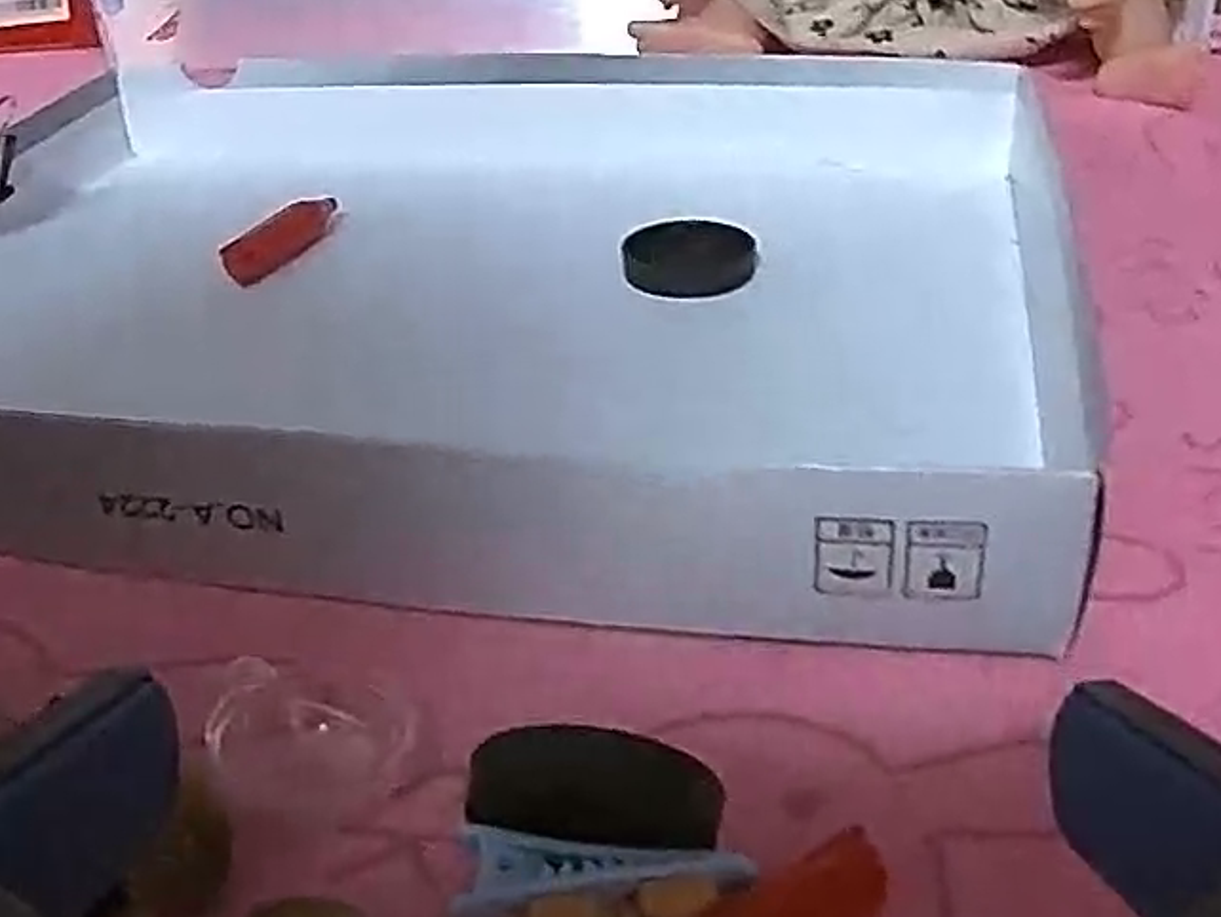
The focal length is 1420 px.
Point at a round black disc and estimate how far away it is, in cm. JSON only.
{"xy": [679, 261], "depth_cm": 34.7}
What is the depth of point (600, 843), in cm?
16.7
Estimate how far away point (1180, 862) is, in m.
0.10
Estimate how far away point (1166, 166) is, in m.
0.43
